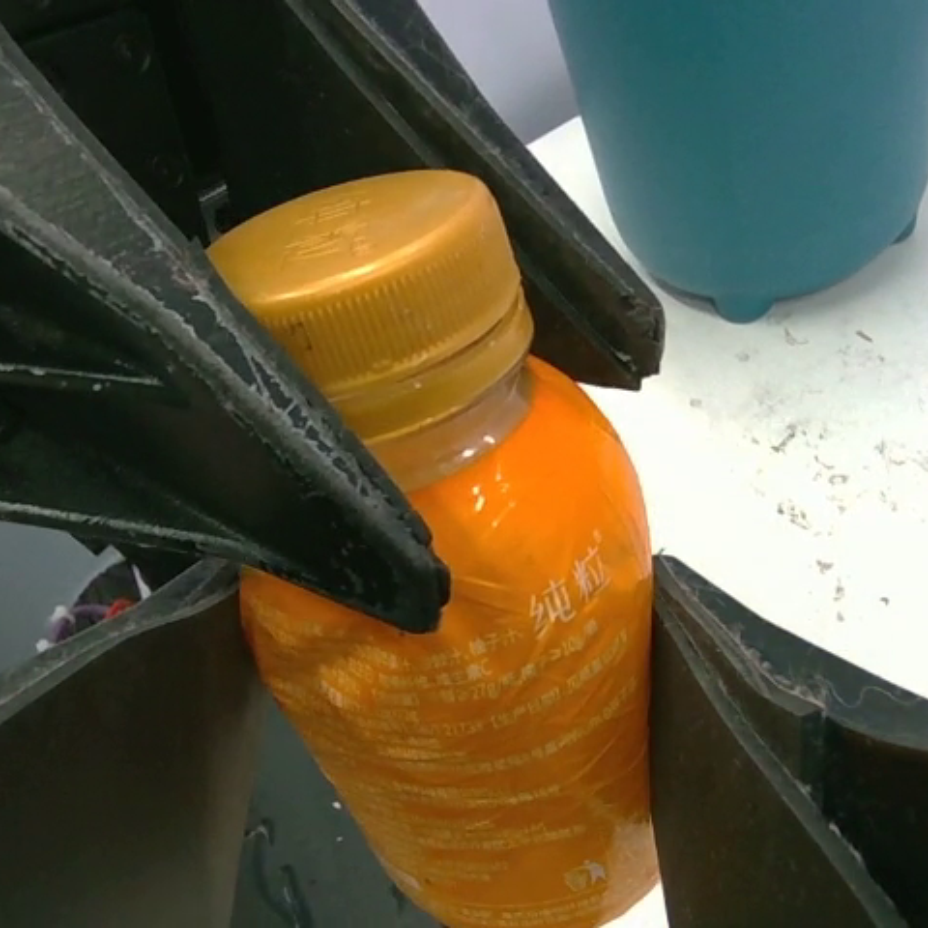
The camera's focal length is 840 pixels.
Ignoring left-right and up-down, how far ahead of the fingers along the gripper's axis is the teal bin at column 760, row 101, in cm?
Approx. 32.8 cm.
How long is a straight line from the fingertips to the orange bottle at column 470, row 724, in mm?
Distance is 48 mm.
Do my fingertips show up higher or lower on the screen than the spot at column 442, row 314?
In the image, the fingertips appear lower than the spot at column 442, row 314.
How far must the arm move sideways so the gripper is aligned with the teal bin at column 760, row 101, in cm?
My estimate is 15.2 cm to the right.
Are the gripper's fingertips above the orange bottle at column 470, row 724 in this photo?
Yes.
